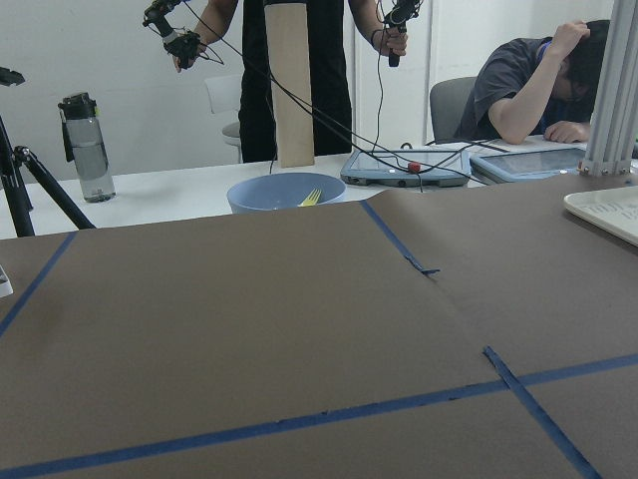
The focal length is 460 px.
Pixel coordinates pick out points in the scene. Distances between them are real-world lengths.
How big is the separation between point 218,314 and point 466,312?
22.2 cm

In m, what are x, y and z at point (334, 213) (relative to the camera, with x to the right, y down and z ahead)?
(0.021, -0.040, 0.641)

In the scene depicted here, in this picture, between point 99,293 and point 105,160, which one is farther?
point 105,160

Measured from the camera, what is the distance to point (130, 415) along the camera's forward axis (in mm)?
316

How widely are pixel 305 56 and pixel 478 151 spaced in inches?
20.13

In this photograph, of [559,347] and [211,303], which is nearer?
[559,347]

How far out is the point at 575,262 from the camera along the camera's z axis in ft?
1.576

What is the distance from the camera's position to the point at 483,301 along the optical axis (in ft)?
1.386

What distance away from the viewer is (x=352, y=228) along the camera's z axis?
59.2cm

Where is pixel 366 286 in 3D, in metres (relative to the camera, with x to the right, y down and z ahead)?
(0.046, 0.044, 0.456)

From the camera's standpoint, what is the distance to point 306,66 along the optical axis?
1.152 m

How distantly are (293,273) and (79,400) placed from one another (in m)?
0.228

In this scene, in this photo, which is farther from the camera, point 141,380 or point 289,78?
point 289,78

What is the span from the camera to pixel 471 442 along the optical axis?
11.12 inches

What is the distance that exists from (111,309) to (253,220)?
24.1 centimetres

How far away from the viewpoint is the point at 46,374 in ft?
1.172

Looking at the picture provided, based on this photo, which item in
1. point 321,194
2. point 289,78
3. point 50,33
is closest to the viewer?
point 321,194

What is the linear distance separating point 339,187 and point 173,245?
32.1cm

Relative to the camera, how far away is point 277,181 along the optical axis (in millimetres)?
841

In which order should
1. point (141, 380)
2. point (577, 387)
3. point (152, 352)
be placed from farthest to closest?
point (152, 352), point (141, 380), point (577, 387)

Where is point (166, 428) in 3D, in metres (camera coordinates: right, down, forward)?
(-0.100, 0.122, 0.303)

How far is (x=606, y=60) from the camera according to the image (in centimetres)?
65.9

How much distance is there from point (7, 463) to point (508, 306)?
0.392 m
